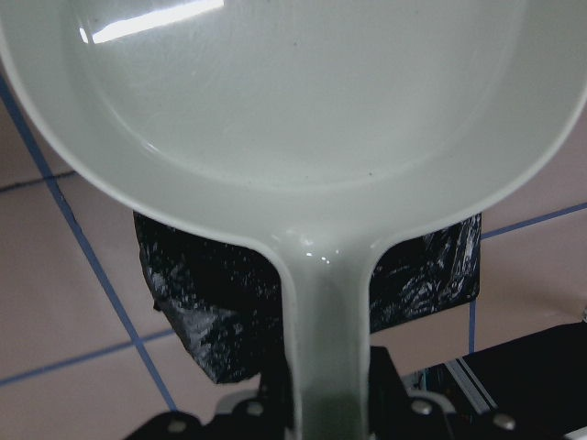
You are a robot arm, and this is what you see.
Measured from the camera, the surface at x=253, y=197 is 19 cm away.
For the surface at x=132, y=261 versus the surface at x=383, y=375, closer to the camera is the surface at x=383, y=375.
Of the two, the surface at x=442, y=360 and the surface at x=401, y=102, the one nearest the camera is the surface at x=401, y=102.
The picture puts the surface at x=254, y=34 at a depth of 19 cm.
